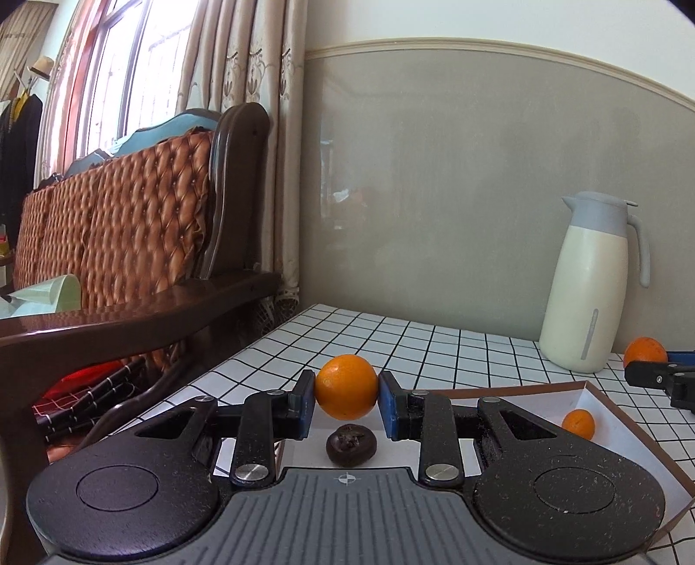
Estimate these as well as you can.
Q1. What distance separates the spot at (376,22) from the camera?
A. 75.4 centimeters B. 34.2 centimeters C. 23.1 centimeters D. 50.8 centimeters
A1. D

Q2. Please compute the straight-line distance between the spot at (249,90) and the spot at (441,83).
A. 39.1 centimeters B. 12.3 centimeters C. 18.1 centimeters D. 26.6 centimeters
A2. A

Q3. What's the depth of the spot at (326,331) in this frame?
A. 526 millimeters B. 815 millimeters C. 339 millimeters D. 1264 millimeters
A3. A

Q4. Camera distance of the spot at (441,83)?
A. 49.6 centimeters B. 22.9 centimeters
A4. A

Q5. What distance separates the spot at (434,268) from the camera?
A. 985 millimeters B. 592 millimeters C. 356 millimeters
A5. B

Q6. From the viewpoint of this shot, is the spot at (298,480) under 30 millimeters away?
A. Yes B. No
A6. B

